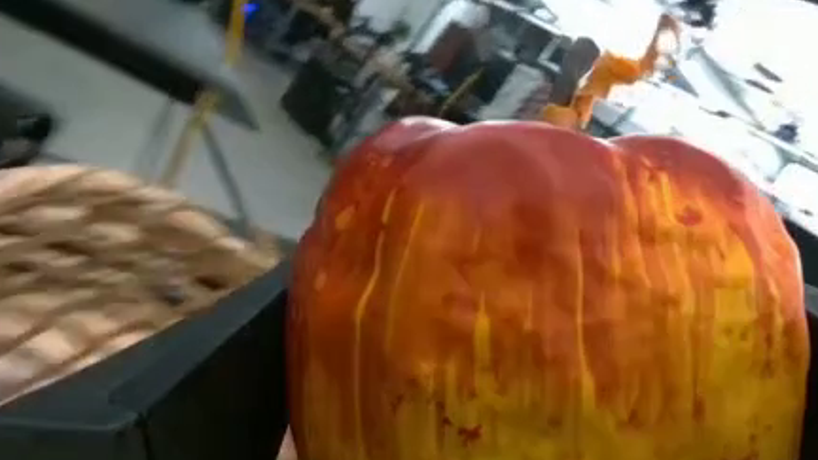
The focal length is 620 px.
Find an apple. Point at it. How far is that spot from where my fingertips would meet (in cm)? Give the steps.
Where the fingertips would meet: at (526, 283), depth: about 10.9 cm
Apple: at (548, 315), depth: about 6.8 cm
Ahead = object depth - fingertip depth = 6.8 - 10.9 = -4.1 cm
Right of the fingertips: about -0.2 cm
Down from the fingertips: about -0.3 cm
Distance = sqrt(ahead^2 + right^2 + down^2) = sqrt((-4.1)^2 + (-0.2)^2 + (-0.3)^2) = 4.1 cm
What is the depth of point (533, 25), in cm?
468.9
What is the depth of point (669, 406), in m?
0.07
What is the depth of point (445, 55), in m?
4.78
